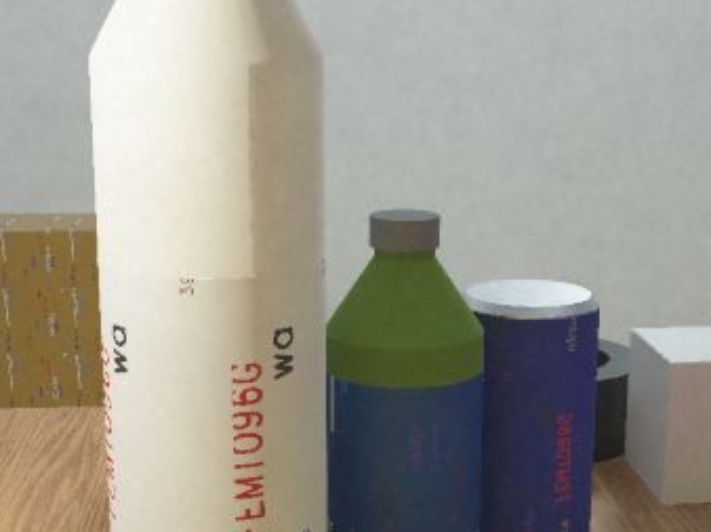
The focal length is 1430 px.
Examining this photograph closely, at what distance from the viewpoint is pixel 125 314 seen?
53.9cm

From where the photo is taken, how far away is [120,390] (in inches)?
21.60

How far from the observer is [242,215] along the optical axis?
52.3 centimetres

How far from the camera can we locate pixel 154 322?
0.53 meters

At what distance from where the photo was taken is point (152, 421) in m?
0.54
